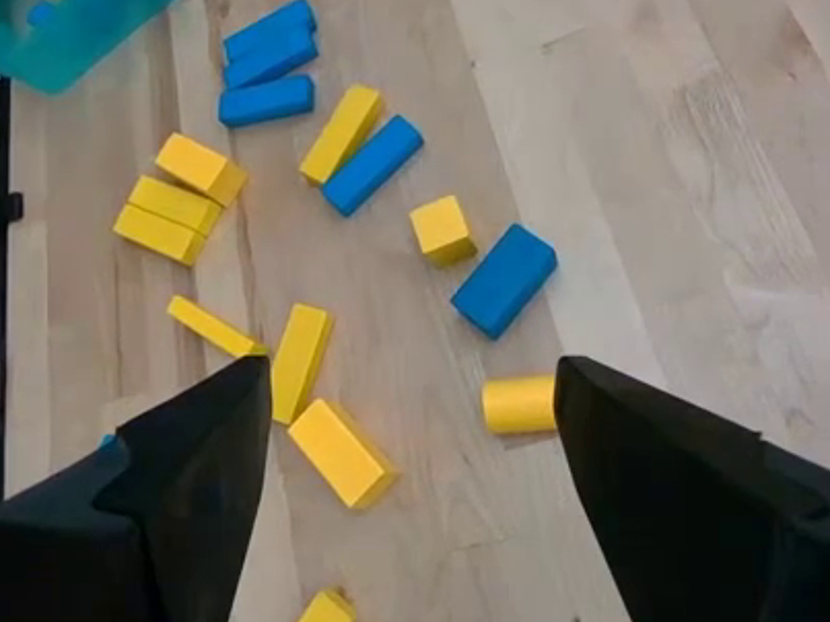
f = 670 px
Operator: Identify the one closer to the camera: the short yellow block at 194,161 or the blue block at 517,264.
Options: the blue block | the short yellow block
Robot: the blue block
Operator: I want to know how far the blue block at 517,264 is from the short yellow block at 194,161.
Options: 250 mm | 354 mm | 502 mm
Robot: 250 mm
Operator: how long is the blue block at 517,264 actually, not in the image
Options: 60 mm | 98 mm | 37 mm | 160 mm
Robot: 60 mm
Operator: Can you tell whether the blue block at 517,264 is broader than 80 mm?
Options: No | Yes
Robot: No
